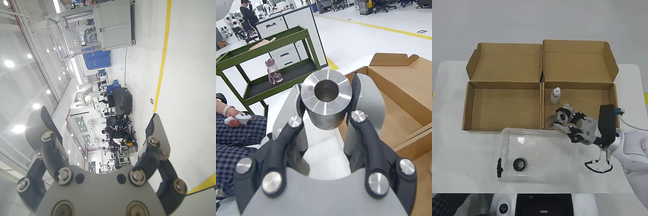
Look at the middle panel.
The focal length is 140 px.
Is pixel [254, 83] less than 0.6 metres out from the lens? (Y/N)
N
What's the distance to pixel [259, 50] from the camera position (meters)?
About 0.903 metres
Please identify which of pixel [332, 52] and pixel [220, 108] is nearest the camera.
Pixel [220, 108]
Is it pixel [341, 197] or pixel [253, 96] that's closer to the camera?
Pixel [341, 197]
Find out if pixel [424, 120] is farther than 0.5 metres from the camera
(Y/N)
N
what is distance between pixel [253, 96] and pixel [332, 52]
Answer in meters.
About 1.829 metres
